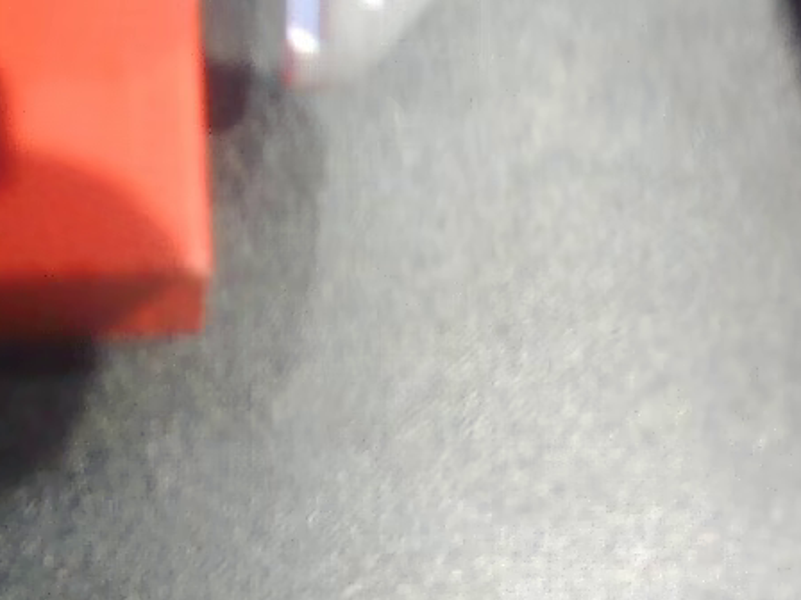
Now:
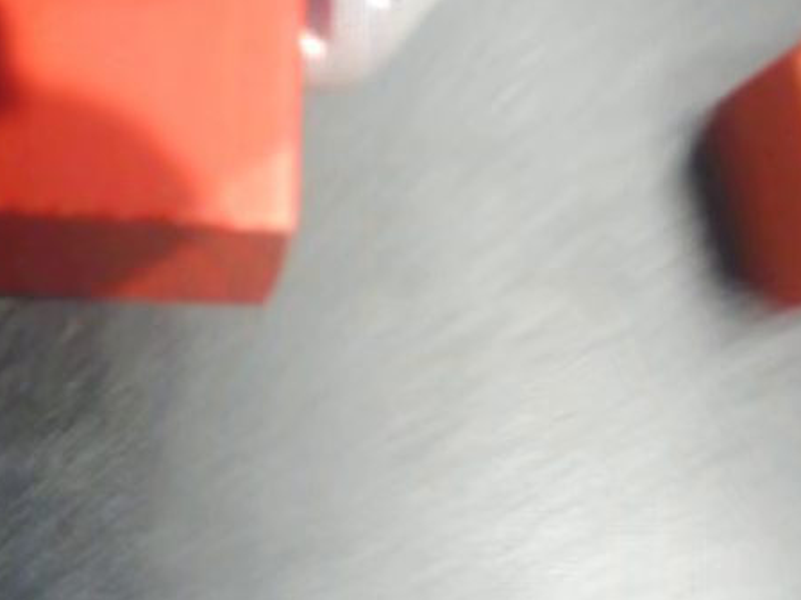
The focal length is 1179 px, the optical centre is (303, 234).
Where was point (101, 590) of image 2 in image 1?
[40, 489]
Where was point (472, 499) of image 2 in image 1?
[543, 374]
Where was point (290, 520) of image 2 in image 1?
[299, 399]
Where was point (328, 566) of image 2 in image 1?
[349, 462]
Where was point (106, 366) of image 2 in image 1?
hidden
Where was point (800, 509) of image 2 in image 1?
out of view
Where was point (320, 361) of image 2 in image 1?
[340, 189]
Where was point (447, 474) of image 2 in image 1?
[509, 340]
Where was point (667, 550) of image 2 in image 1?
[800, 447]
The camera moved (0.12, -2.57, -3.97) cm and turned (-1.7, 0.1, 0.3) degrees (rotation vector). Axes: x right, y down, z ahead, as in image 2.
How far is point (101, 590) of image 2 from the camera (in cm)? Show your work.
Same point in image 1: (40, 489)
Lens distortion: small
With the camera's turn undone = (40, 489) rotated by (1.7, -0.1, -0.3) degrees = (41, 454)
Parallax in y = 454 − 590 = -136 px
Pixels from centre = 454 − 234 = 220 px
Depth = (focal length × move down − pixels from centre × move ahead) ÷ parallax = (1179 × (-2.57) − 220 × (-3.97)) ÷ (-136) = (-3030.03 − (-873.4)) ÷ (-136) = -2156.63 ÷ (-136) = 15.9 cm
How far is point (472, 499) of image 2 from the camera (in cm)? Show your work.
Same point in image 1: (543, 374)
Lens distortion: small
With the camera's turn undone = (543, 374) rotated by (1.7, -0.1, -0.3) degrees = (541, 337)
Parallax in y = 337 − 499 = -162 px
Pixels from centre = 337 − 234 = 103 px
Depth = (focal length × move down − pixels from centre × move ahead) ÷ parallax = (1179 × (-2.57) − 103 × (-3.97)) ÷ (-162) = (-3030.03 − (-408.91)) ÷ (-162) = -2621.12 ÷ (-162) = 16.2 cm
